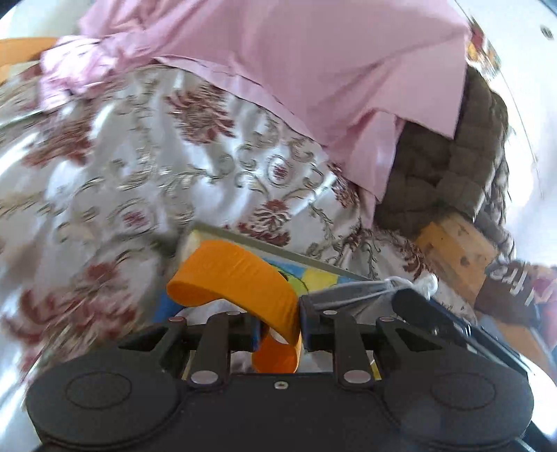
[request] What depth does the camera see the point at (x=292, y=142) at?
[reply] The depth is 22.4 inches.
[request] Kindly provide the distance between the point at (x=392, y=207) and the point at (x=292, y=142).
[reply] They're about 13.4 inches apart.
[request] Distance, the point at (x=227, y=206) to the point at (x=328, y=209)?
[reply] Approximately 9.0 inches.
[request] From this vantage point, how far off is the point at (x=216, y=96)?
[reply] Roughly 18.9 inches from the viewpoint.
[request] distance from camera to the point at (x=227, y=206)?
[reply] Its depth is about 16.2 inches.
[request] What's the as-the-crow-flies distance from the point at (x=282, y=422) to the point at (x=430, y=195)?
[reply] approx 29.1 inches
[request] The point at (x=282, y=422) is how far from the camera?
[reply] Approximately 1.8 inches.
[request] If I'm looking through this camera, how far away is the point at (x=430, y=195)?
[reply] The point at (x=430, y=195) sits about 25.0 inches away.
